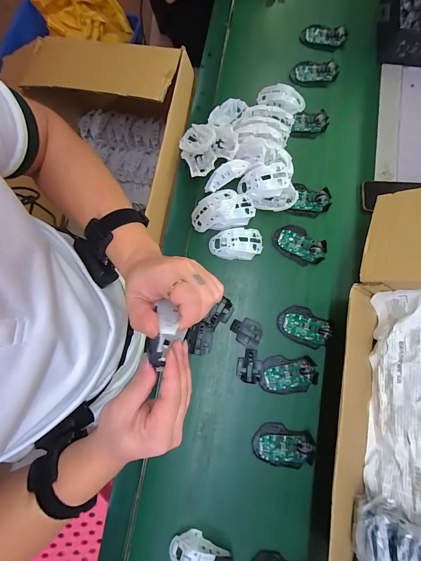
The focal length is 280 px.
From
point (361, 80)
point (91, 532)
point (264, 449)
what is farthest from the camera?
point (91, 532)

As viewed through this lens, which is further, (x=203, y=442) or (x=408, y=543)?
(x=203, y=442)

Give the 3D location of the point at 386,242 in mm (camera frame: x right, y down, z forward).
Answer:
(293, -63, 465)

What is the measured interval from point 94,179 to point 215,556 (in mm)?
647

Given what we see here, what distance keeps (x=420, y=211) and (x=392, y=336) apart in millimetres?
209

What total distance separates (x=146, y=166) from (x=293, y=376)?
702 millimetres

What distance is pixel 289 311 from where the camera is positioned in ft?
1.925

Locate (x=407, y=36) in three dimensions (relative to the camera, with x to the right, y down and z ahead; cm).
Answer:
(44.4, -55.0, 62.8)

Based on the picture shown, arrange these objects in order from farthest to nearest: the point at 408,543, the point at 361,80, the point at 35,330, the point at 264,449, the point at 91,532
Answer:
the point at 91,532
the point at 361,80
the point at 264,449
the point at 408,543
the point at 35,330

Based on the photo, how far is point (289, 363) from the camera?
566 millimetres

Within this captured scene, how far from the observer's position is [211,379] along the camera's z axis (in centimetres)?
56.6

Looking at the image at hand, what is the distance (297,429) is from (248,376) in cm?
13.7

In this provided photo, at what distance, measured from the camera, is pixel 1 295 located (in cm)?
21.8

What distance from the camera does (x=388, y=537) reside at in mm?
388

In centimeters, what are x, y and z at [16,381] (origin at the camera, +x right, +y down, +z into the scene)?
(-16.4, 8.5, 23.5)

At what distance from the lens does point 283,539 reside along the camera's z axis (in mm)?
521

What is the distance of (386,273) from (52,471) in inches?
20.02

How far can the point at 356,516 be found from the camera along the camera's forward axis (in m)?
0.412

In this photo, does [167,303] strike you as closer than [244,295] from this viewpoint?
Yes

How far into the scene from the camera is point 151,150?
2.821 feet

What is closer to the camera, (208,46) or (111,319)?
(111,319)

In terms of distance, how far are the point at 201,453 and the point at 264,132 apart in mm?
672

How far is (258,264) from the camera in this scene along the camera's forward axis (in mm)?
617
